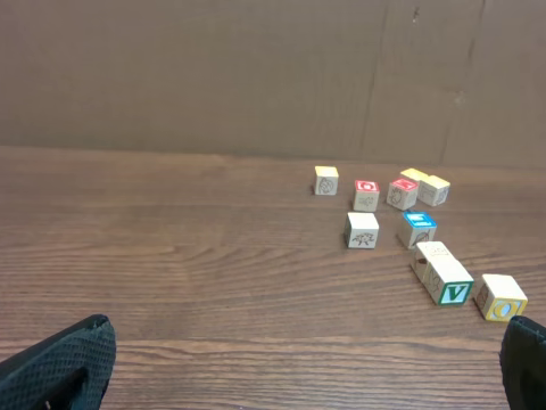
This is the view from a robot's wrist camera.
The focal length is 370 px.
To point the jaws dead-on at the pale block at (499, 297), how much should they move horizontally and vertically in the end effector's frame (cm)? right by 17.2 cm, down by 14.0 cm
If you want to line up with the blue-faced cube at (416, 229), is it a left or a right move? right
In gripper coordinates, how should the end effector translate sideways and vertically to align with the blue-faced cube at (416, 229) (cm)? right by 12.5 cm, down by 13.0 cm
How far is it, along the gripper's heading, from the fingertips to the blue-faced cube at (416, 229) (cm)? approximately 28.4 cm
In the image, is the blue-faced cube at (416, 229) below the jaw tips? no
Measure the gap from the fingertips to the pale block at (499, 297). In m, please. approximately 0.287 m
